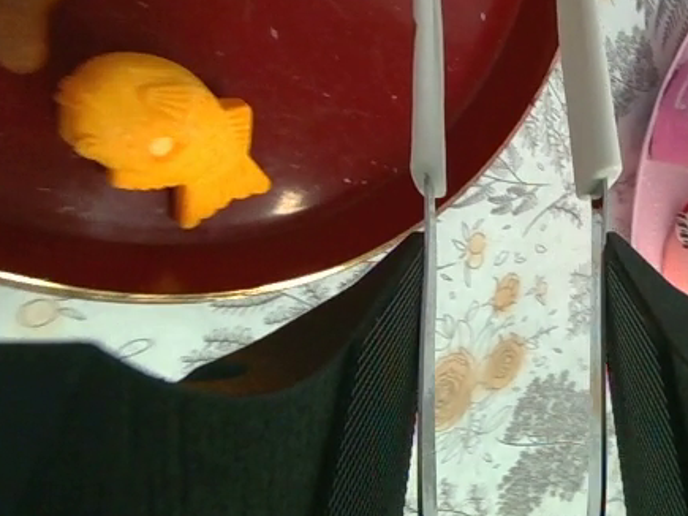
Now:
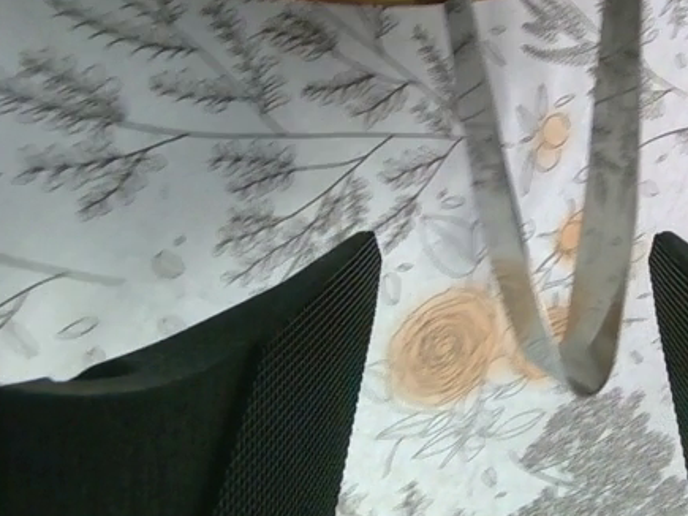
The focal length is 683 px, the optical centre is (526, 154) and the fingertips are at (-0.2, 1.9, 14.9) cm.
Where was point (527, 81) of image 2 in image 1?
[454, 222]
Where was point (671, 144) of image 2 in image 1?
[547, 217]
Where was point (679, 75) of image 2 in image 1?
[541, 174]
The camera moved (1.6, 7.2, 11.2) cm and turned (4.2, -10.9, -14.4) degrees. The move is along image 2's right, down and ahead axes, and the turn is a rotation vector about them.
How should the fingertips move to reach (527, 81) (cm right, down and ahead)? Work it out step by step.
Same point in image 1: (454, 222)
Lens distortion: small
Without the rotation = (454, 222) rotated by (-4.2, 10.9, 14.4) degrees = (562, 268)
Parallax in y = 268 − 81 = 187 px
Pixels from centre = 268 − 154 = 114 px
Depth = (focal length × move down − pixels from centre × move ahead) / parallax = (683 × 7.2 − 114 × 11.2) / 187 = (4917.6 − 1276.8) / 187 = 3640.8 / 187 = 19.5 cm
Right of the camera = (x − centre x) × depth / focal length = (527 − 526) × 19.5 / 683 = 0.0 cm
Down from the camera = (y − centre y) × depth / focal length = (81 − 154) × 19.5 / 683 = -2.1 cm
From the fingertips = (right, down, depth) − fingertips = (0.0, -2.1, 19.5) − (-0.2, 1.9, 14.9) = (0.2, -4.0, 4.6) cm
Between the fingers? no
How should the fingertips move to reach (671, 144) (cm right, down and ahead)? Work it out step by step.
Same point in image 1: (547, 217)
Lens distortion: small
Without the rotation = (547, 217) rotated by (-4.2, 10.9, 14.4) degrees = (655, 289)
Parallax in y = 289 − 144 = 145 px
Pixels from centre = 289 − 154 = 135 px
Depth = (focal length × move down − pixels from centre × move ahead) / parallax = (683 × 7.2 − 135 × 11.2) / 145 = (4917.6 − 1512) / 145 = 3405.6 / 145 = 23.5 cm
Right of the camera = (x − centre x) × depth / focal length = (671 − 526) × 23.5 / 683 = 5.0 cm
Down from the camera = (y − centre y) × depth / focal length = (144 − 154) × 23.5 / 683 = -0.3 cm
From the fingertips = (right, down, depth) − fingertips = (5.0, -0.3, 23.5) − (-0.2, 1.9, 14.9) = (5.2, -2.2, 8.6) cm
Between the fingers? no
